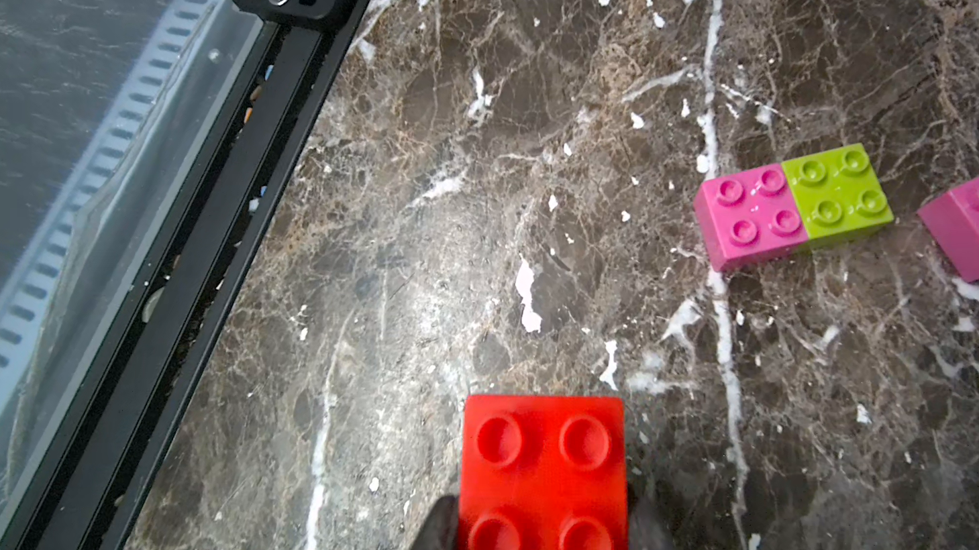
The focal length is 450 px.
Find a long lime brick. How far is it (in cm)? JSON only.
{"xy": [840, 198], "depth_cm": 17.3}
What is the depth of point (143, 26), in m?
0.27
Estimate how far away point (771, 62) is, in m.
0.21
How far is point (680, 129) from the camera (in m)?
0.21
